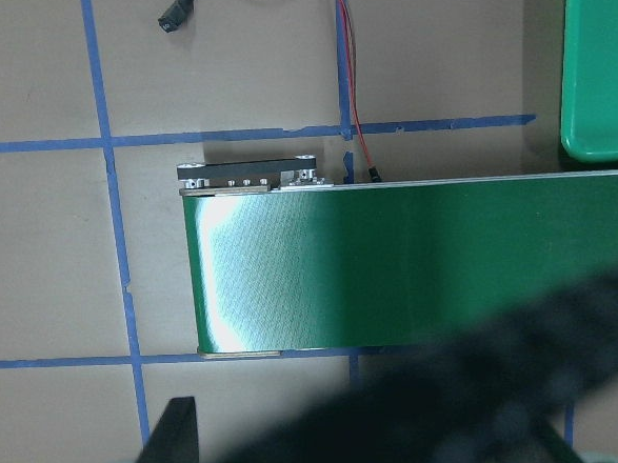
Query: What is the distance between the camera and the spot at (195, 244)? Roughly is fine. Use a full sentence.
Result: The camera is separated from the spot at (195, 244) by 17 inches.
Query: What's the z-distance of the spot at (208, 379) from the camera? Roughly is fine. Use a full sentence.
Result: The depth of the spot at (208, 379) is 21 inches.
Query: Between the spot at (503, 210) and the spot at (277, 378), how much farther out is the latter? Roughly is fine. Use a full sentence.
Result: Seen from the camera, the spot at (277, 378) lies further off than the spot at (503, 210) by about 4 inches.
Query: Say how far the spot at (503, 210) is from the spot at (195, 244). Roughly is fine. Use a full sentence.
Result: The distance from the spot at (503, 210) to the spot at (195, 244) is 11 inches.
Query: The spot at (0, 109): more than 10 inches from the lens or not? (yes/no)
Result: yes
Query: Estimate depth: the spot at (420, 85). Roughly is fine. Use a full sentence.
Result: Seen from the camera, the spot at (420, 85) lies at a depth of 19 inches.
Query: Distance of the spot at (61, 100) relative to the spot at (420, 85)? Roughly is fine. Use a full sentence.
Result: The estimated distance from the spot at (61, 100) to the spot at (420, 85) is 14 inches.
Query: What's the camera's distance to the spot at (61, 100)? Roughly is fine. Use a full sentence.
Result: From the lens, the spot at (61, 100) is about 19 inches away.
